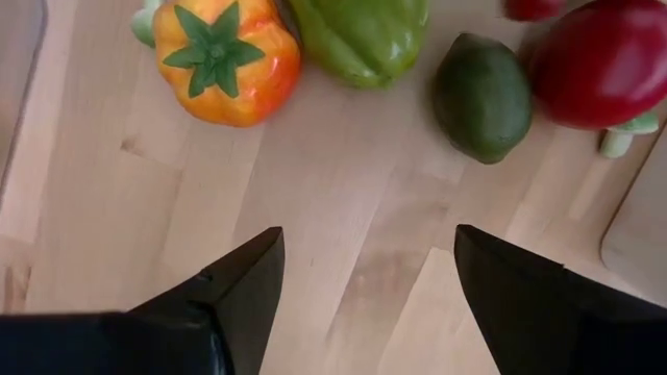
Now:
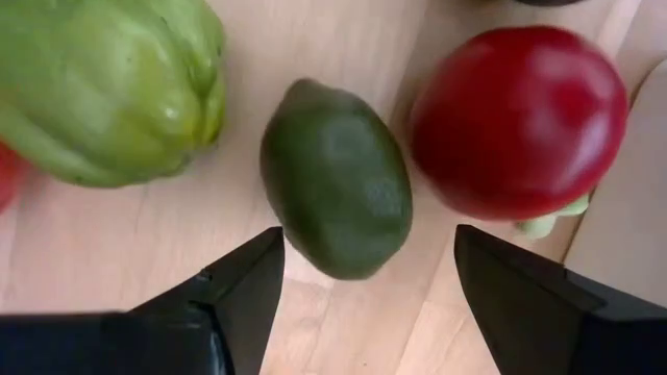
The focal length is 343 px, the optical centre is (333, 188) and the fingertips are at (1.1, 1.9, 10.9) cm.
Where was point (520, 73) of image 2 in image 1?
[617, 24]
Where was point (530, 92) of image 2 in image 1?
[623, 35]
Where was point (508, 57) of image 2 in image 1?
[608, 14]
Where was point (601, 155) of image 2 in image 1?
[663, 84]
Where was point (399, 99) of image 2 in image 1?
[522, 50]
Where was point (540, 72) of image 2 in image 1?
[631, 22]
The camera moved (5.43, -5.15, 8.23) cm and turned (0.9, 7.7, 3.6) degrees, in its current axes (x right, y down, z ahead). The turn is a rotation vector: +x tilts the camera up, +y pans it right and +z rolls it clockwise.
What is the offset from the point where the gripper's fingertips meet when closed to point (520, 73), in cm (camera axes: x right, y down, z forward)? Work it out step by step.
In image 1: (617, 24)
Lens distortion: small
Corrected for the turn = (617, 24) rotated by (-0.9, -7.7, -3.6) degrees = (536, 31)
Shift in y = 31 - 73 = -42 px
Pixels from centre = 31 - 188 = -157 px
Depth = (focal length · move down - pixels from centre · move ahead) / shift = (343 · (-5.15) - (-157) · 8.23) / (-42) = (-1766.45 - (-1292.11)) / (-42) = -474.34 / (-42) = 11.3 cm
Right of the camera = (x - centre x) · depth / focal length = (520 - 333) · 11.3 / 343 = 6.2 cm
Down from the camera = (y - centre y) · depth / focal length = (73 - 188) · 11.3 / 343 = -3.8 cm
From the fingertips = (right, down, depth) - fingertips = (6.2, -3.8, 11.3) - (1.1, 1.9, 10.9) = (5.1, -5.7, 0.4) cm
Is that point where the fingertips would close? no
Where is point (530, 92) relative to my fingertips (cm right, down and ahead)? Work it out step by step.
In image 1: (623, 35)
Lens distortion: small
Corrected for the turn = (623, 35) rotated by (-0.9, -7.7, -3.6) degrees = (541, 40)
Shift in y = 40 - 92 = -52 px
Pixels from centre = 40 - 188 = -148 px
Depth = (focal length · move down - pixels from centre · move ahead) / shift = (343 · (-5.15) - (-148) · 8.23) / (-52) = (-1766.45 - (-1218.04)) / (-52) = -548.41 / (-52) = 10.5 cm
Right of the camera = (x - centre x) · depth / focal length = (530 - 333) · 10.5 / 343 = 6.0 cm
Down from the camera = (y - centre y) · depth / focal length = (92 - 188) · 10.5 / 343 = -2.9 cm
From the fingertips = (right, down, depth) - fingertips = (6.0, -2.9, 10.5) - (1.1, 1.9, 10.9) = (4.9, -4.8, -0.4) cm
Is that point where the fingertips would close? no
